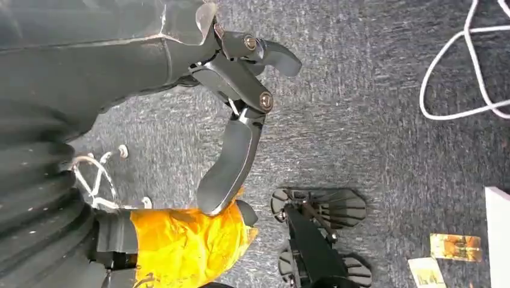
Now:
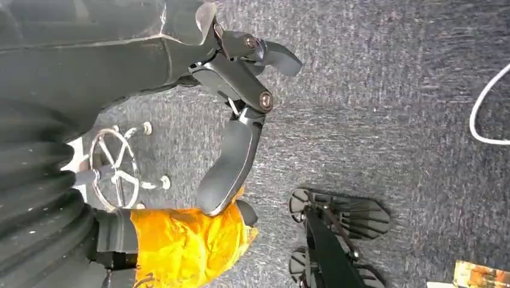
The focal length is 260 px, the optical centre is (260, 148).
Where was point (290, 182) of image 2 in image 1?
[269, 184]
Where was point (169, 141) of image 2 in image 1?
[146, 162]
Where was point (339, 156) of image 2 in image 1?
[311, 152]
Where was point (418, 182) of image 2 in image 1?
[385, 165]
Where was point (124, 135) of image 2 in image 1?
[99, 160]
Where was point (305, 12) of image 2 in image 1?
[263, 22]
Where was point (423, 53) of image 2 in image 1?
[371, 47]
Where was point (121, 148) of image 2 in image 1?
[97, 174]
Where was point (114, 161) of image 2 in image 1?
[91, 189]
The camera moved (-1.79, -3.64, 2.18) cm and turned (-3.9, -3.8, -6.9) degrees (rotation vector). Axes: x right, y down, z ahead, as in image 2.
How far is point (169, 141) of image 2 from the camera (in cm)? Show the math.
In image 1: (146, 162)
Lens distortion: small
Corrected for the turn = (146, 162) rotated by (3.9, 3.8, 6.9) degrees = (166, 132)
Parallax in y = 132 - 141 = -9 px, too small to triangulate
Depth by eye ≈ 88.4 cm
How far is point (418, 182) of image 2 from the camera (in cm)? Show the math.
In image 1: (385, 165)
Lens distortion: small
Corrected for the turn = (385, 165) rotated by (3.9, 3.8, 6.9) degrees = (404, 164)
Parallax in y = 164 - 182 = -18 px
Pixels from centre = 164 - 148 = 16 px
Depth = (focal length * move down - pixels from centre * move ahead) / parallax = (260 * (-3.64) - 16 * 2.18) / (-18) = (-946.4 - 34.88) / (-18) = -981.28 / (-18) = 54.5 cm
